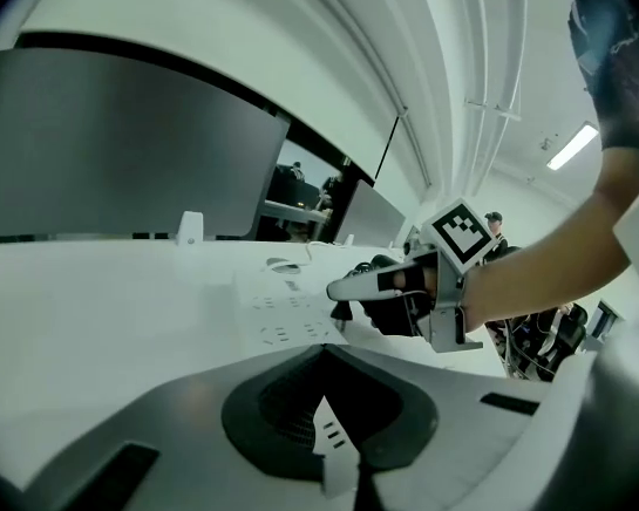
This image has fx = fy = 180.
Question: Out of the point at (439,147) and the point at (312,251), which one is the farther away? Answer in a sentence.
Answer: Of the point at (439,147) and the point at (312,251), the camera is farther from the point at (439,147).

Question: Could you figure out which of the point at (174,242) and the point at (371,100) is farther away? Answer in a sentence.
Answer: In terms of distance to the camera, between the point at (174,242) and the point at (371,100) the larger belongs to the point at (371,100).

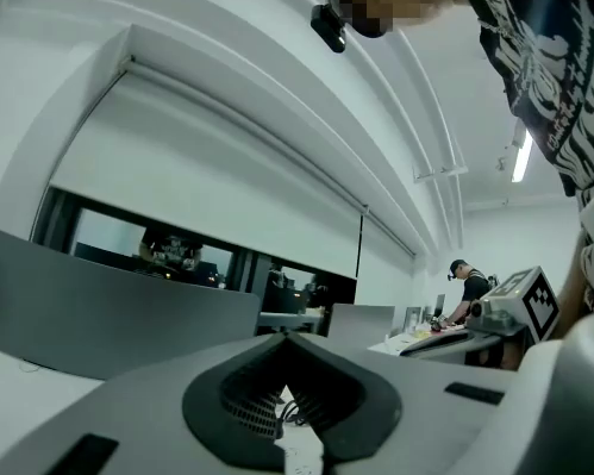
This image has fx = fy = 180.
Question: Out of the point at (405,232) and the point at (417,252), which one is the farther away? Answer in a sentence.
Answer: Of the point at (405,232) and the point at (417,252), the camera is farther from the point at (417,252).

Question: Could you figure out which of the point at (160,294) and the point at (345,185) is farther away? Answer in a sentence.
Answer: In terms of distance to the camera, between the point at (160,294) and the point at (345,185) the larger belongs to the point at (345,185).

